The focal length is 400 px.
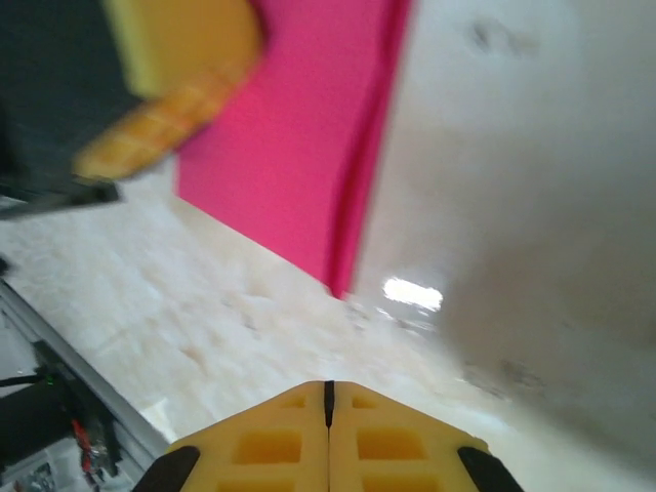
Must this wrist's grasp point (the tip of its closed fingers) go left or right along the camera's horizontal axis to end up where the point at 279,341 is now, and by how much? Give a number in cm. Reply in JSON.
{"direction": "left", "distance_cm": 1.9}

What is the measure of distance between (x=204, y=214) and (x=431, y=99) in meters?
0.104

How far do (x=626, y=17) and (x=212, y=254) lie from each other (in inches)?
5.68

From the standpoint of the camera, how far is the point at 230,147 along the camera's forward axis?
0.456 feet

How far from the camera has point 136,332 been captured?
24.8 centimetres

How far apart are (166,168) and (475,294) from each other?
0.138 metres

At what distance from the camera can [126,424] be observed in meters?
0.320

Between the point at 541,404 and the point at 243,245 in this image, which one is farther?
the point at 243,245

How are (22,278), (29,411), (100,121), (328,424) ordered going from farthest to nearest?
(22,278) > (29,411) > (100,121) > (328,424)

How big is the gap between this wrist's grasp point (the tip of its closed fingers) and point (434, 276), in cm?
3.9

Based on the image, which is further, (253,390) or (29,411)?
(29,411)

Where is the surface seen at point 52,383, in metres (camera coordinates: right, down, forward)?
(-0.270, 0.131, 0.392)

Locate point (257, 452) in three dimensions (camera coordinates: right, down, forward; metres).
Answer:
(-0.013, 0.037, 0.073)

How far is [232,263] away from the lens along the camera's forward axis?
15.7 centimetres

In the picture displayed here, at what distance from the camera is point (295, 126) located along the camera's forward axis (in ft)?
0.383

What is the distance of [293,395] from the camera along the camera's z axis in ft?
0.270

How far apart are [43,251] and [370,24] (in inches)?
14.66

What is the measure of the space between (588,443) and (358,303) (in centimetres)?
6.3

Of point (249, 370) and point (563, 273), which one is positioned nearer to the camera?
point (563, 273)

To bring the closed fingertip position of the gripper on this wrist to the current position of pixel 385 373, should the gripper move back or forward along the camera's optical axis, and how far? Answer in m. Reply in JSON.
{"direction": "forward", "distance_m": 0.026}

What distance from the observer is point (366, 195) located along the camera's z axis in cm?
10.7

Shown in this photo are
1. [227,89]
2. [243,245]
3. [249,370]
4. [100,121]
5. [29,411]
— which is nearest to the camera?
[100,121]

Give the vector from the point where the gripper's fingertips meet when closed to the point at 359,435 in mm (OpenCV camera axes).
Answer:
(5, -3, -24)

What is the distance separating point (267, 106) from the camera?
0.401ft

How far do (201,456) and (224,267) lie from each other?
0.347ft

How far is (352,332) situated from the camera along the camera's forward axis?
0.124m

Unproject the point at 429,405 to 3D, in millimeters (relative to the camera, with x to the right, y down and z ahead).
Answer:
(28, 43, 111)
